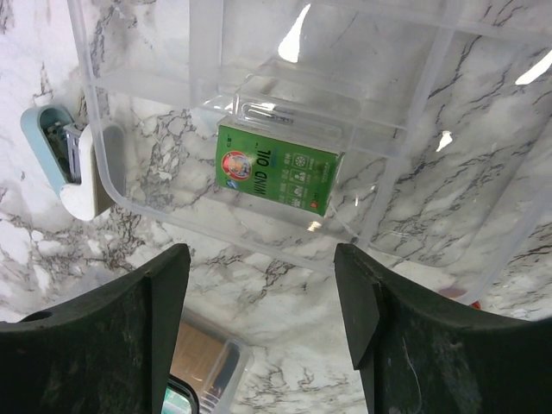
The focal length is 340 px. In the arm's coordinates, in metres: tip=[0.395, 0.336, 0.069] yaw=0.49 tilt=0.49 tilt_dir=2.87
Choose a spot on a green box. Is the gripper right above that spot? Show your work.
Green box: pixel (282, 172)
Going straight down, the gripper lands at: (294, 199)
Offset right in the image ≈ 0.001 m
Offset up in the image ≈ 0.028 m
Image right, in the arm's axes = (cos(yaw), sin(yaw)) = (cos(0.49), sin(0.49)) = (0.882, 0.471)
Image up, in the arm's axes = (-sin(yaw), cos(yaw)) = (-0.471, 0.882)
Move = offset right × image right + offset up × image up = 0.001 × (0.882, 0.471) + 0.028 × (-0.471, 0.882) = (-0.012, 0.025) m
Goal = tip + move = (0.395, 0.336) + (-0.012, 0.025) = (0.383, 0.361) m
Distance to move = √((-0.012)² + 0.025²) = 0.028 m
Lined up (within 0.02 m)? 0.028 ≥ 0.02, so no
